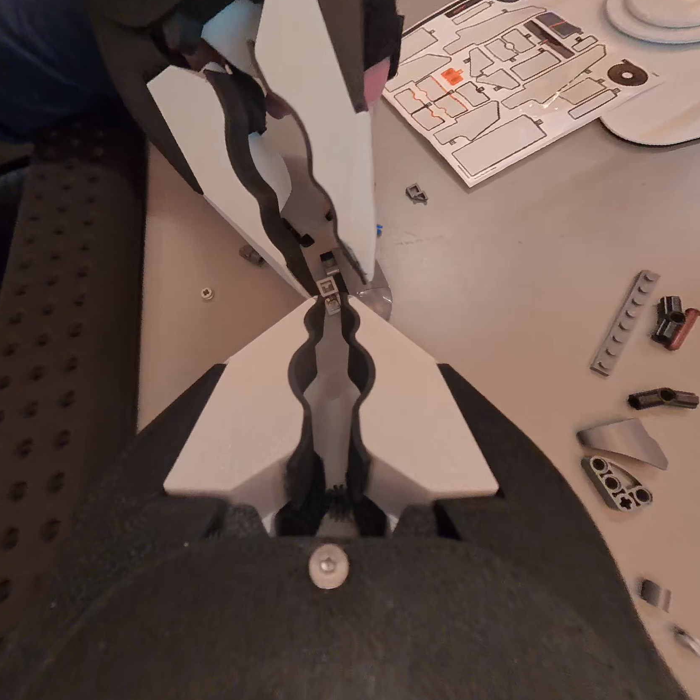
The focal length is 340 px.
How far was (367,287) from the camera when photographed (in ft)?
0.67

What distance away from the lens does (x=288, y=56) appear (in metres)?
0.10

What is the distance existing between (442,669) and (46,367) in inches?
9.63

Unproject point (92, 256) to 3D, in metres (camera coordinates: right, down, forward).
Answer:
(-0.175, -0.064, 0.215)

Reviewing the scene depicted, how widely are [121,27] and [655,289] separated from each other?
10.41 inches

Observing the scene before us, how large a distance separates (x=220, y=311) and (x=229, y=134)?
0.12 metres

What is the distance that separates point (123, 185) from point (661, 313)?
0.35m

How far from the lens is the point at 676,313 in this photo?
6.88 inches

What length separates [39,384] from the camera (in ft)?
0.62

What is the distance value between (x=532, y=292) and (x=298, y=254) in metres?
0.13

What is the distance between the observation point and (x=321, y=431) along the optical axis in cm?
18.5

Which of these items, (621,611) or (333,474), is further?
(333,474)

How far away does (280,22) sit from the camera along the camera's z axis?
99 millimetres

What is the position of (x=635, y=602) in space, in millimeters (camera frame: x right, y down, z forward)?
(113, 100, 150)

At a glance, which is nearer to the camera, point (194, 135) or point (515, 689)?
point (515, 689)

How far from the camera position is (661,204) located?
7.92 inches

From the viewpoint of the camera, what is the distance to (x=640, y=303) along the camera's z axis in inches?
7.13

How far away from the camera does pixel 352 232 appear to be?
5.27 inches

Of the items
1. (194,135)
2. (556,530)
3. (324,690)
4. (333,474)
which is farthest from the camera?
(333,474)

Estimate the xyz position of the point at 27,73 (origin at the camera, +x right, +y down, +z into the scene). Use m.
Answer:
(-0.239, -0.205, 0.225)

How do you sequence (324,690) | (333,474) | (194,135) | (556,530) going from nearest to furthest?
(324,690) < (556,530) < (194,135) < (333,474)

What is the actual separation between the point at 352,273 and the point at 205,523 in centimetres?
17.1
